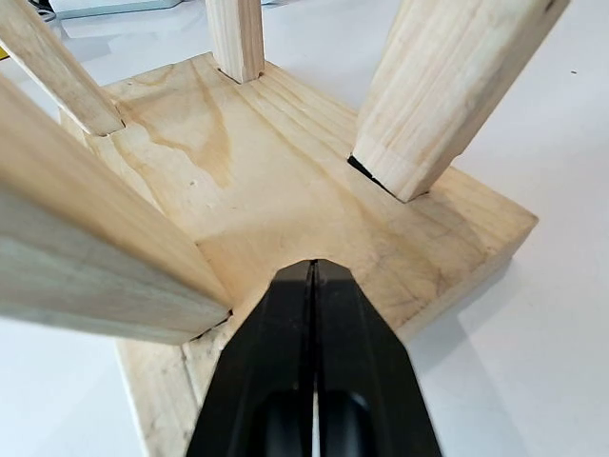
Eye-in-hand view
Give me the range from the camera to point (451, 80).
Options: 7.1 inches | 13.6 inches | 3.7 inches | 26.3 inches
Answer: 3.7 inches
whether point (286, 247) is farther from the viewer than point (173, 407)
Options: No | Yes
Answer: Yes
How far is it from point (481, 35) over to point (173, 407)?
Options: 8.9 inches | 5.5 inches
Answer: 5.5 inches
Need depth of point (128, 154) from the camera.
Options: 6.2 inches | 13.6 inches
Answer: 6.2 inches
